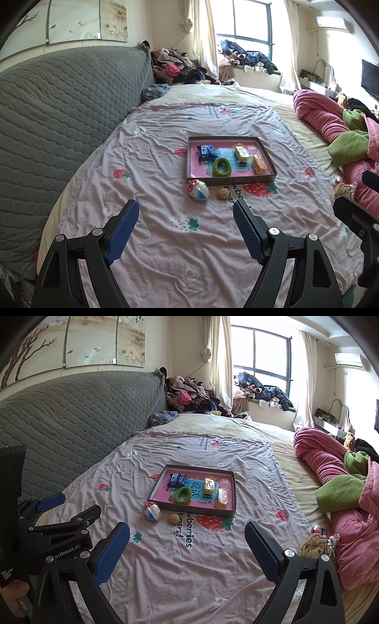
The segment joining the shallow pink-bottomed tray @ <155, 491> and the blue packet @ <177, 480> has a length of 0.098 m.
The vector from the surface at <145, 421> to the walnut @ <174, 519> has a length of 1.140 m.
Between the surface at <188, 538> and the surface at <298, 425>, the one lying at greater depth is the surface at <298, 425>.
